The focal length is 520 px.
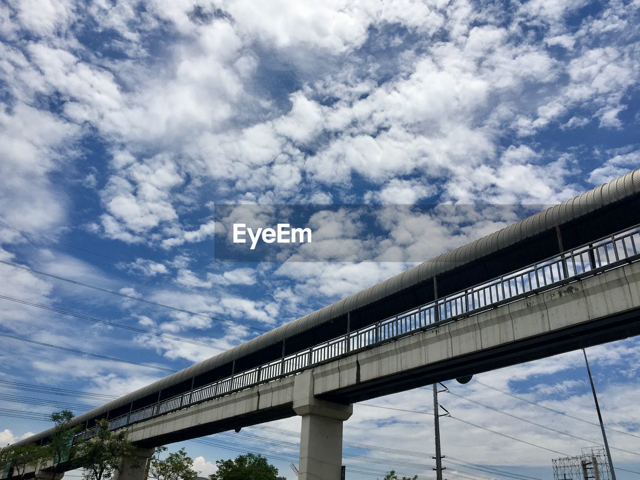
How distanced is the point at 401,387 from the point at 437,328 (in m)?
4.69

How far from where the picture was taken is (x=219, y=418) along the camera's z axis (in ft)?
98.7

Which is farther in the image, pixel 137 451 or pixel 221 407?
pixel 137 451

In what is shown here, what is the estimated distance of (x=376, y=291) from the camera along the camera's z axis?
2296 centimetres

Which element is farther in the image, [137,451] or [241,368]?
[137,451]

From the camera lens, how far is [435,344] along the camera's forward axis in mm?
19062

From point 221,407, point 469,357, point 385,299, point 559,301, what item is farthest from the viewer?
point 221,407

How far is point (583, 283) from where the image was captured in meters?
15.0

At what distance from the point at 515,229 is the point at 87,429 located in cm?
4357

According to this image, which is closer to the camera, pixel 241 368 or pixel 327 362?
pixel 327 362

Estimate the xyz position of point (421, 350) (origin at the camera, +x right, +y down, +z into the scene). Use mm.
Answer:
(3792, 4120, 19550)

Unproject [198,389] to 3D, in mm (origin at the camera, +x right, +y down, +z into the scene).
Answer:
(-7775, 9591, 33585)

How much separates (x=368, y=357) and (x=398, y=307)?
119 inches

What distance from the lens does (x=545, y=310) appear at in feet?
52.0

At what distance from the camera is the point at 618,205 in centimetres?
1598

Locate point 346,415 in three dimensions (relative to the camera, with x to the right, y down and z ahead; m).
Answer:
(1.25, 8.30, 24.77)

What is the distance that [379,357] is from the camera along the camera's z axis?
838 inches

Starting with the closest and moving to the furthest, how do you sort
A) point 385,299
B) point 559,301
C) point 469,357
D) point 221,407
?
1. point 559,301
2. point 469,357
3. point 385,299
4. point 221,407

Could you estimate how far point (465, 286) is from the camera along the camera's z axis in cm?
2145

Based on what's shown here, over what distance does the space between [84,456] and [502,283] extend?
3698cm

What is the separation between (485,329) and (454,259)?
325cm

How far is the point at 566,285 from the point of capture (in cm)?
1551

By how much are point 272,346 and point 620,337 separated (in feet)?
61.6
